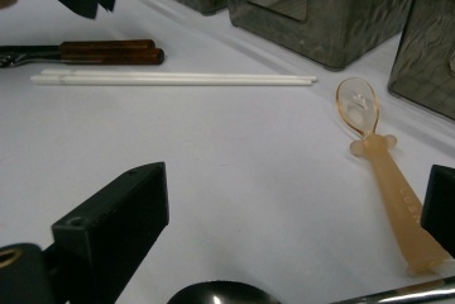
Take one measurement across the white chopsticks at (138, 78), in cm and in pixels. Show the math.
True size ≈ 24.8 cm
Edges: (32, 76), (311, 83)
Size in pixels = √((311 - 32)² + (83 - 76)²) = 279 px
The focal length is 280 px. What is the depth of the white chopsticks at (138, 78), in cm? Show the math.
Distance from the camera = focal length · true size / size in pixels = 280 · 24.8 / 279 = 24.9 cm
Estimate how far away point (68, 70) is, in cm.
24.7
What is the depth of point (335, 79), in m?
0.221
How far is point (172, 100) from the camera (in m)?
0.216
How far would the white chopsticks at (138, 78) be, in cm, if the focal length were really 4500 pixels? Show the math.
Distance from the camera = focal length · true size / size in pixels = 4500 · 24.8 / 279 = 400.0 cm
